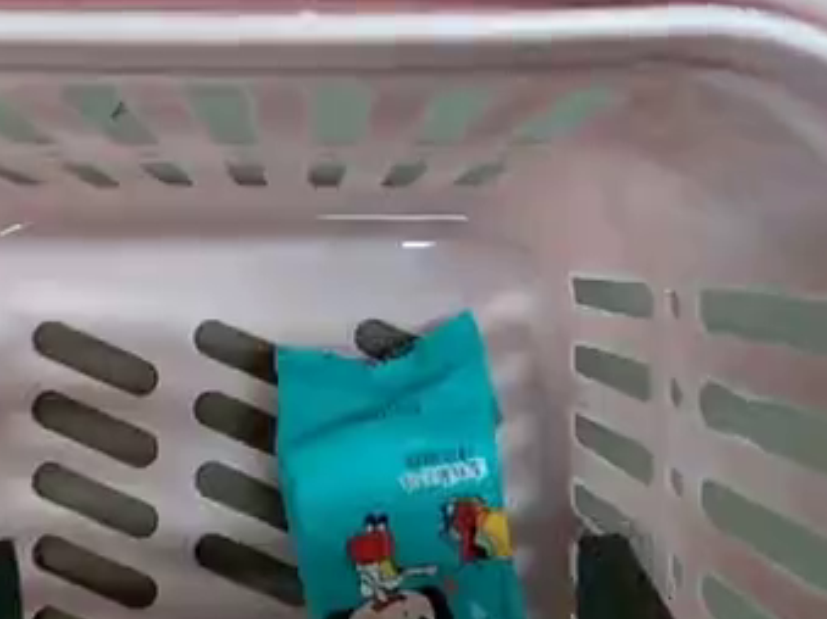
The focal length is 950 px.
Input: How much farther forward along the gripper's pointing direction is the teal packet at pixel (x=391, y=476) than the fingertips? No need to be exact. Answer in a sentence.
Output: The axial distance from the jaws to the teal packet at pixel (x=391, y=476) is 6 centimetres.
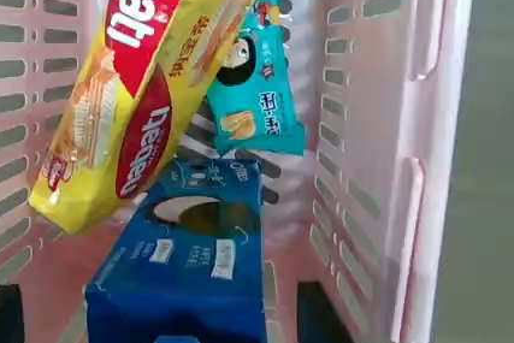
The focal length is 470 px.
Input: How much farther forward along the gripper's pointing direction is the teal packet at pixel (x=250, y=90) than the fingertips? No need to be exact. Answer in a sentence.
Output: The axial distance from the jaws to the teal packet at pixel (x=250, y=90) is 12 centimetres.
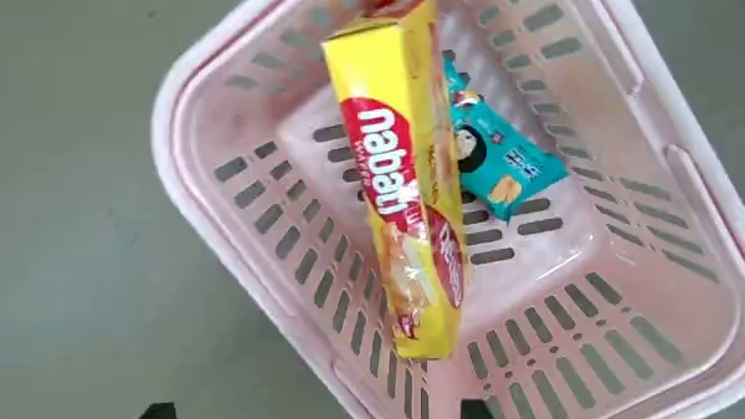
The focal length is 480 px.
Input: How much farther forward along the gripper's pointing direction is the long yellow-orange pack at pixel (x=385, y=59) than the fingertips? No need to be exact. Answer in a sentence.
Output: The axial distance from the jaws to the long yellow-orange pack at pixel (x=385, y=59) is 7 centimetres.
